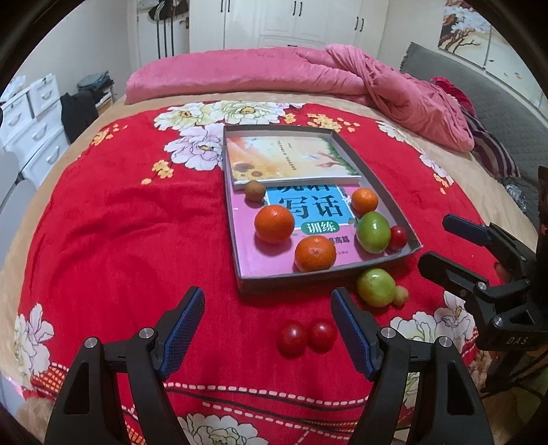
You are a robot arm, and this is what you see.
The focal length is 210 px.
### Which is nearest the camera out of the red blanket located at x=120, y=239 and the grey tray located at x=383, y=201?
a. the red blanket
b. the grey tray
a

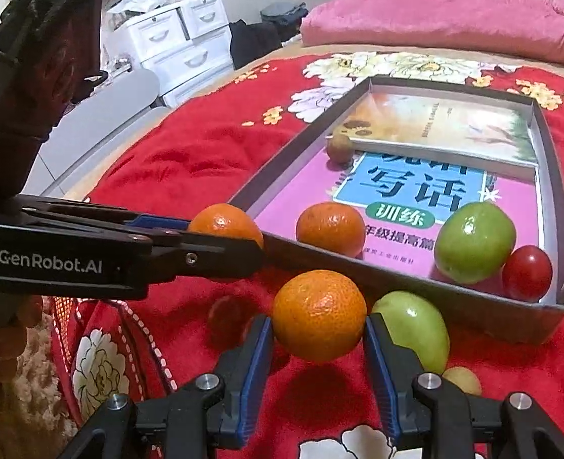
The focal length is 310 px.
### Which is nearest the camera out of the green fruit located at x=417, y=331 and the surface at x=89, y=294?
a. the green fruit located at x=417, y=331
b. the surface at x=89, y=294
b

